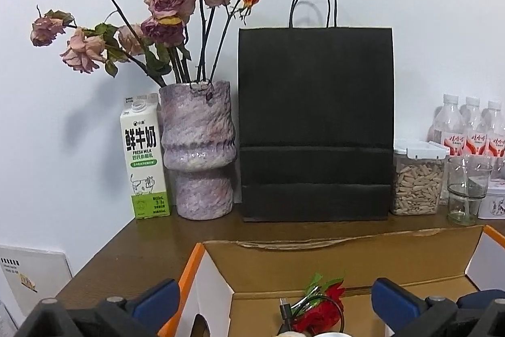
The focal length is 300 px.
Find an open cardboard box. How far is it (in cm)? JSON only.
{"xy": [343, 263], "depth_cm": 30.5}
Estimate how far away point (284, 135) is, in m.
0.472
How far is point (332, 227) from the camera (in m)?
0.488
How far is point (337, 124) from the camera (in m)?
0.460
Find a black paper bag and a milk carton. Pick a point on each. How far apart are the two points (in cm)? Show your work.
Black paper bag: pixel (315, 122), depth ≈ 46.2 cm
Milk carton: pixel (143, 158), depth ≈ 50.7 cm
Difference in the image plane ≈ 30.6 cm
Depth difference = 50.7 - 46.2 = 4.5 cm
Total distance = √(difference in the image plane² + depth difference²) = √(30.6² + 4.5²) = 30.9 cm
